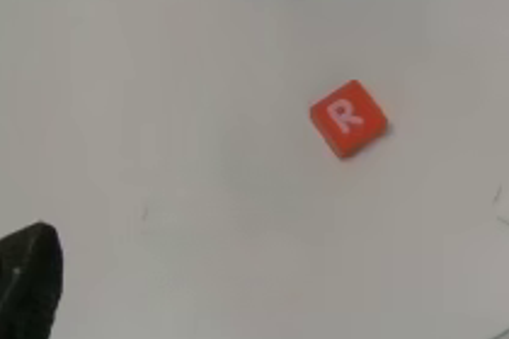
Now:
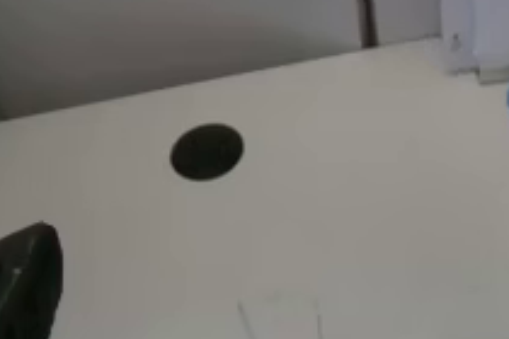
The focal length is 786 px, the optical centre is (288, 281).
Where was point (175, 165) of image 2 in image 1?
out of view
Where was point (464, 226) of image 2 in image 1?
[200, 146]
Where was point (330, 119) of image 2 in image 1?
[8, 3]
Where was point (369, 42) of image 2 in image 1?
out of view
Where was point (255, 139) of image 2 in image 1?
out of view
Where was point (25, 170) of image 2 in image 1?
out of view
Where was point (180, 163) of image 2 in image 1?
out of view
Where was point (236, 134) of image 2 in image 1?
out of view
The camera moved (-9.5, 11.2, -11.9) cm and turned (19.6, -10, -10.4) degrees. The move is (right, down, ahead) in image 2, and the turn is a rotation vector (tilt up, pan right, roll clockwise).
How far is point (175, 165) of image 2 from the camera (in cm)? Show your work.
Same point in image 1: out of view, so can't triangulate
Estimated depth ≈ 61.7 cm
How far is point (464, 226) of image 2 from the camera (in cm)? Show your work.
Same point in image 1: (200, 146)
Lens distortion: small
Without the rotation = (200, 146) rotated by (-19.6, 10, 10.4) degrees = (339, 416)
Disparity in y = 416 - 226 = 190 px
Pixels from centre = 416 - 281 = 135 px
Depth = (focal length * move down - pixels from centre * move ahead) / disparity = (786 * 11.2 - 135 * (-11.9)) / 190 = (8803.2 - (-1606.5)) / 190 = 10409.7 / 190 = 54.8 cm
